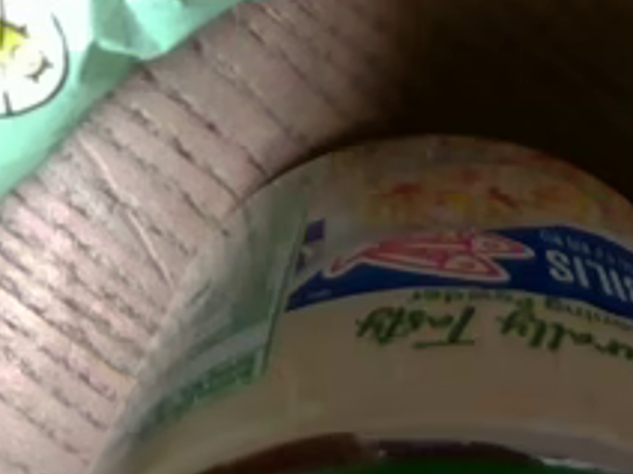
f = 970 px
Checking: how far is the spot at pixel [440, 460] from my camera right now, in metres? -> Depth: 0.064 metres.
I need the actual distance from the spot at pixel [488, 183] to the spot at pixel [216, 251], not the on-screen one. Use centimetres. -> 3.3 centimetres
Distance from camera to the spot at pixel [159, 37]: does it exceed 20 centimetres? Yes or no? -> no
